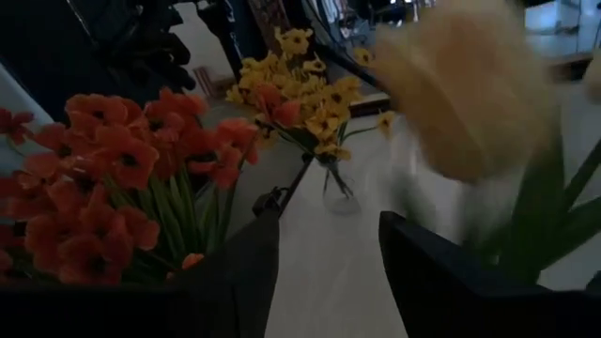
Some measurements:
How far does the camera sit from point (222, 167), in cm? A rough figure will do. 20 centimetres.
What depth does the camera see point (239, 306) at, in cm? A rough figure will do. 6 centimetres.
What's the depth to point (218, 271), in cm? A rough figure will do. 6 centimetres.
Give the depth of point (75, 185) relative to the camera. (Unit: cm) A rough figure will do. 17 centimetres.
